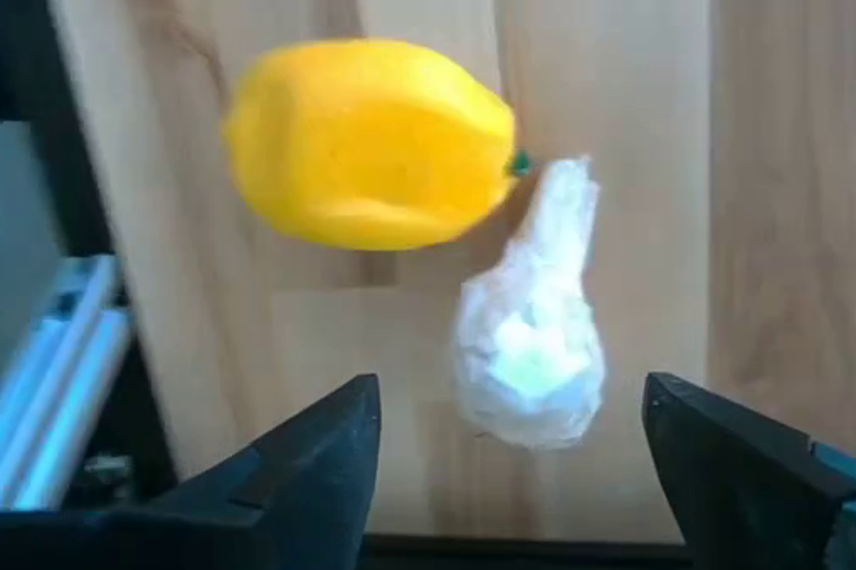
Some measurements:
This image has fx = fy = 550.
[request] If a laser pointer's dot moved from the whitish garlic-like bulb located at (532, 320) to the yellow lemon-shaped toy fruit located at (370, 143) on a screen displaying this picture, would it travel left or right?
[reply] Left
[request] In image coordinates where y increases downward, which object has the smaller y value: the yellow lemon-shaped toy fruit located at (370, 143) or the whitish garlic-like bulb located at (532, 320)?
[reply] The yellow lemon-shaped toy fruit
[request] With scissors working up from the picture's bottom, which of the whitish garlic-like bulb located at (532, 320) or the yellow lemon-shaped toy fruit located at (370, 143) do they reach first?
[reply] The whitish garlic-like bulb
[request] Viewing this photo upside down, on which side of the whitish garlic-like bulb located at (532, 320) does the yellow lemon-shaped toy fruit located at (370, 143) appear: right or left?
[reply] Right
